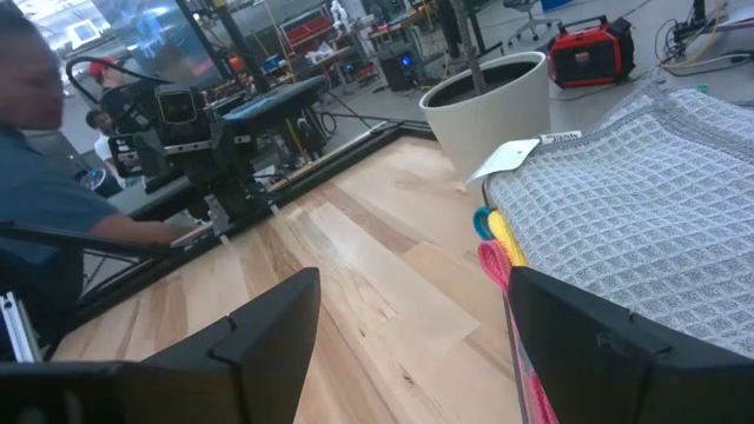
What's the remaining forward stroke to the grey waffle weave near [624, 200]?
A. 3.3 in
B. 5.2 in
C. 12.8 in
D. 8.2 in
A
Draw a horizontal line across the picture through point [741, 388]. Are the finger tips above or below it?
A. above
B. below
A
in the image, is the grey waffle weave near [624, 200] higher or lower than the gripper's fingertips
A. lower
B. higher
B
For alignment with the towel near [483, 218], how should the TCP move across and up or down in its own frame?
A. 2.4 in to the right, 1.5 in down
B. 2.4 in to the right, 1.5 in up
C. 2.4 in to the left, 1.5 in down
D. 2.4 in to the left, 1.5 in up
A
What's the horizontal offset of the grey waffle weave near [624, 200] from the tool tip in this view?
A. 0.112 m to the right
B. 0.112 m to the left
A
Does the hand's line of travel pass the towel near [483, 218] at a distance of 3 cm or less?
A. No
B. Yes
A
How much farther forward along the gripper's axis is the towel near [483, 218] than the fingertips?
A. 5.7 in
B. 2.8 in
A
